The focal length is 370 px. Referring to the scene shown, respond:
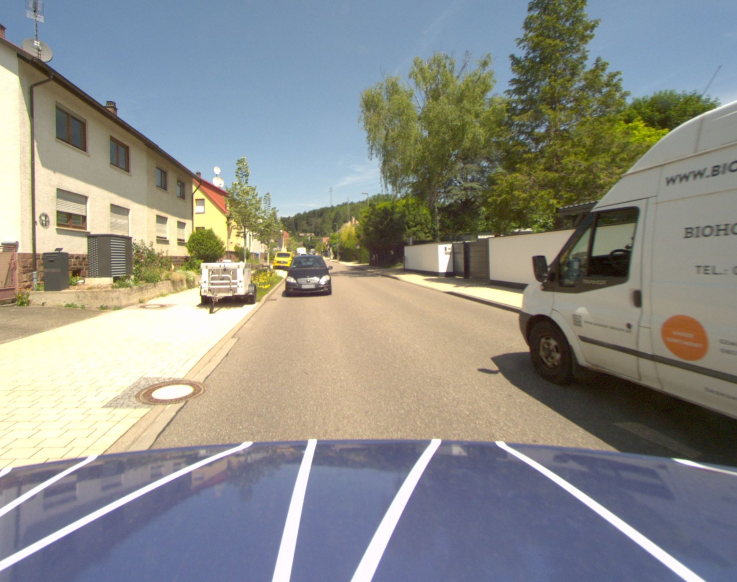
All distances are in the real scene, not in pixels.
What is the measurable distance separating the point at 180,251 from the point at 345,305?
15.5m

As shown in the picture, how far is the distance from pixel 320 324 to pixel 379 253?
28.6m

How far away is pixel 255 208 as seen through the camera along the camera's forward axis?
45.2ft

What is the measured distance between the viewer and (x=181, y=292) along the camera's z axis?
571 inches

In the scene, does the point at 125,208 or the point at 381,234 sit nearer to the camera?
the point at 125,208

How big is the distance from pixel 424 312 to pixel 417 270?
14.3 m

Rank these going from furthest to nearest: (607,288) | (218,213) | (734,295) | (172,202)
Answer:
(218,213), (172,202), (607,288), (734,295)

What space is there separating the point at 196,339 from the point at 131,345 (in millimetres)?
1191

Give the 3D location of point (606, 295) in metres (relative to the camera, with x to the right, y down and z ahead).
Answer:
(2.12, 0.02, 3.73)

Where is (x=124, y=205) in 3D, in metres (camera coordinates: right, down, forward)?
(-10.96, -3.79, 14.69)

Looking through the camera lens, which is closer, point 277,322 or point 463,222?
point 277,322

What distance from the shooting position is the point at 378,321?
29.3ft

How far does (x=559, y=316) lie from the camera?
439 centimetres

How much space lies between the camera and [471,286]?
1578 cm

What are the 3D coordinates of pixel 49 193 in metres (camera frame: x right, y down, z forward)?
(-10.15, -3.06, 10.01)

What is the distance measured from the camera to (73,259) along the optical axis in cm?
1133

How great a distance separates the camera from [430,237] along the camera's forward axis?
3170cm

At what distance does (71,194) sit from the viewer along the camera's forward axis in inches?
436

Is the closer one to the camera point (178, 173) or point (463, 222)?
point (178, 173)

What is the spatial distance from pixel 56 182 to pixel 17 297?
395 centimetres

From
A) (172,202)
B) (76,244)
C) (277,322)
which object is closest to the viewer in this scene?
(277,322)

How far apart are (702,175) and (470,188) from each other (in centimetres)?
2935

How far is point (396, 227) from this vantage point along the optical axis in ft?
102
